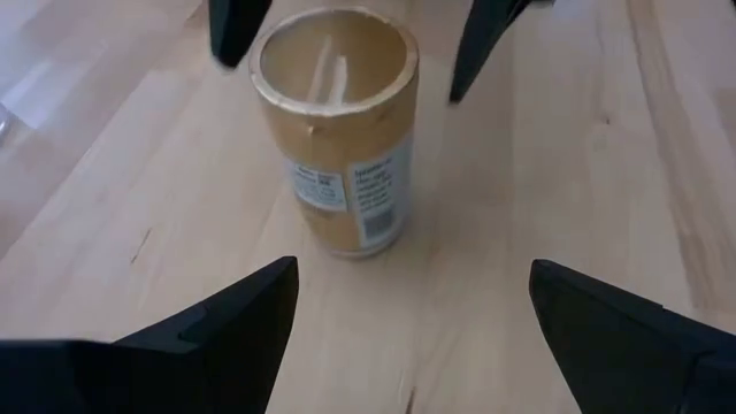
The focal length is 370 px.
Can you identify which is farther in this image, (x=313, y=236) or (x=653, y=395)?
(x=313, y=236)

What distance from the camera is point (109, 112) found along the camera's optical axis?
0.887 feet

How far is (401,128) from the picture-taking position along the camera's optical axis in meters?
0.135

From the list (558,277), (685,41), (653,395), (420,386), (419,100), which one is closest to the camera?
(653,395)

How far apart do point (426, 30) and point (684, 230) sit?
9.33 inches

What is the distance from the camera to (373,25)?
0.139 metres

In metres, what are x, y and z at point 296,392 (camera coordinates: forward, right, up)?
(0.176, -0.036, -0.086)

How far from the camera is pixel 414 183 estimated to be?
235mm

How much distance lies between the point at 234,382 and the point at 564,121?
268 millimetres

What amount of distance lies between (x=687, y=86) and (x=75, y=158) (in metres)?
0.443

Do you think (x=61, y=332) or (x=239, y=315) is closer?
(x=239, y=315)

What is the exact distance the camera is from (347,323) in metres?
0.192

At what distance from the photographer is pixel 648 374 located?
65 millimetres

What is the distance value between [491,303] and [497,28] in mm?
134

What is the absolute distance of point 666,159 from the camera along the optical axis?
0.243 m

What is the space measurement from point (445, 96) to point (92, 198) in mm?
247

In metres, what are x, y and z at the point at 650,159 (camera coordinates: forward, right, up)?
(0.243, 0.185, 0.034)

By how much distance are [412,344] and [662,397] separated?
0.132 m

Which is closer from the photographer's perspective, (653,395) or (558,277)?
(653,395)

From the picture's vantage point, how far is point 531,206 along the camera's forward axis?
0.741ft

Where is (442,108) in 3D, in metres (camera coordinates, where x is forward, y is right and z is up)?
(0.268, 0.051, 0.074)

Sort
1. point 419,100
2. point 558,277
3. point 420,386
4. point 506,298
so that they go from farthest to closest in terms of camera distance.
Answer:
point 419,100, point 506,298, point 420,386, point 558,277

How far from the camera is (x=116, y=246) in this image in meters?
0.215
